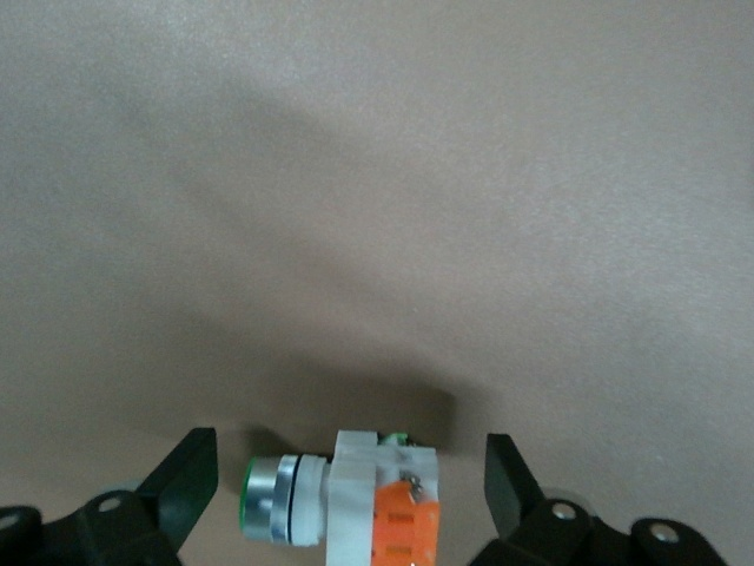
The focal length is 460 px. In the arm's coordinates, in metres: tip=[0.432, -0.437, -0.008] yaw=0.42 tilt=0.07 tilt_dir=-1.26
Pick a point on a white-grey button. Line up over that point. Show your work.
White-grey button: pixel (354, 502)
Spot straight below the gripper: (352, 460)
Gap right in the image ≈ 0.002 m
Gap up in the image ≈ 0.005 m (measured in the arm's xy plane; from this camera angle, the point appears below the landing spot)
Image right, in the arm's axes = (cos(yaw), sin(yaw)) = (cos(0.42), sin(0.42)) = (0.913, 0.408)
Image up, in the arm's axes = (-sin(yaw), cos(yaw)) = (-0.408, 0.913)
Move = gap right × image right + gap up × image up = 0.002 × (0.913, 0.408) + 0.005 × (-0.408, 0.913) = (0.000, 0.005) m
Target = tip + move = (0.432, -0.437) + (0.000, 0.005) = (0.432, -0.432) m
Distance to move = √(0.000² + 0.005²) = 0.005 m
Lined up already (within 0.02 m)? 0.005 < 0.02, so yes
